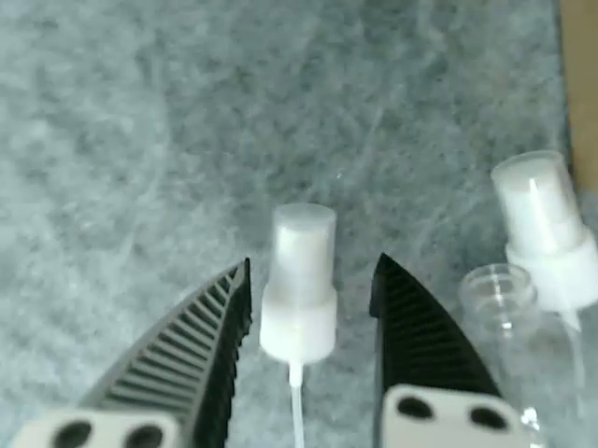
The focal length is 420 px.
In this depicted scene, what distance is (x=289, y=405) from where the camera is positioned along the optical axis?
0.15 meters

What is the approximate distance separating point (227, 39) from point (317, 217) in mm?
54

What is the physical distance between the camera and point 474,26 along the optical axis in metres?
0.11

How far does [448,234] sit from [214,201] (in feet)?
0.23

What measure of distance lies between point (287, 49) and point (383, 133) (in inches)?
1.35

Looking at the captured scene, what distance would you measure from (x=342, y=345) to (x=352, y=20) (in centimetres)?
9.9

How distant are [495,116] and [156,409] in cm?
10.8

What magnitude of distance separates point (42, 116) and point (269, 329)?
90 mm

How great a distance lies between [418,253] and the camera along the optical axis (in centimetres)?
12.9

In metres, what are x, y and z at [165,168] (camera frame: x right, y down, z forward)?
(-0.039, -0.017, 0.124)

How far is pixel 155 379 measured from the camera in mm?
85

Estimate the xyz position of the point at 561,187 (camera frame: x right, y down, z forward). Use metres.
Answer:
(0.071, -0.011, 0.114)

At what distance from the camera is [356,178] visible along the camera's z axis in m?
0.12

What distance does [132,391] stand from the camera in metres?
0.08

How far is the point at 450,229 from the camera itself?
0.13 m

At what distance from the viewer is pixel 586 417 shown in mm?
147

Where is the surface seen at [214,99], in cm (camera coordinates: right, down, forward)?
(-2.3, -3.6, 11.7)

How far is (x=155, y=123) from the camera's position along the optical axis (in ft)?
0.40
